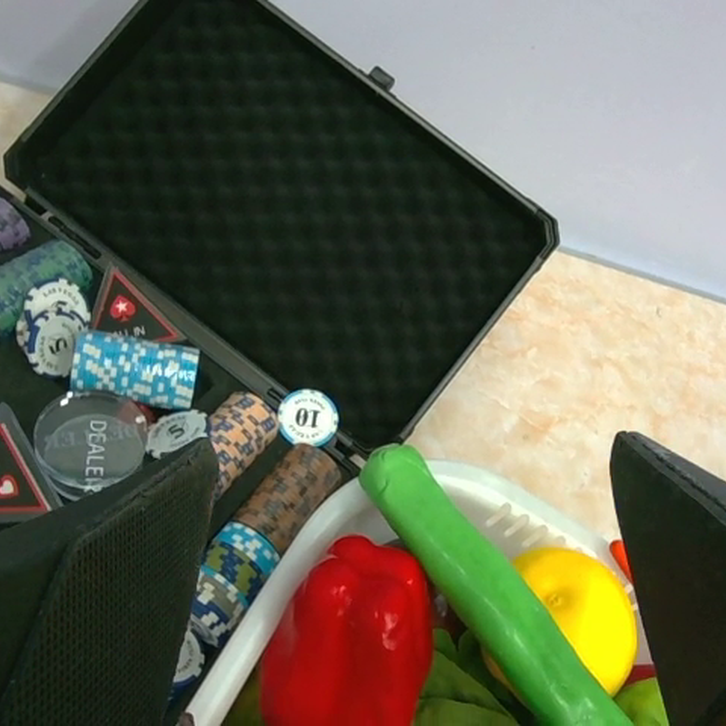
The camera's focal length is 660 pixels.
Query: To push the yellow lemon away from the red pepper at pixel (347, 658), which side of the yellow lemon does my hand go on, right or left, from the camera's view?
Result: left
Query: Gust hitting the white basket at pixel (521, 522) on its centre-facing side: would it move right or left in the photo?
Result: right
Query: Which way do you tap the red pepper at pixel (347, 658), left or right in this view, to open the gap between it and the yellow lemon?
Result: left
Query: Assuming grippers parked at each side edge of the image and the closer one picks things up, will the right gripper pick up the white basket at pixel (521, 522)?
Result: yes
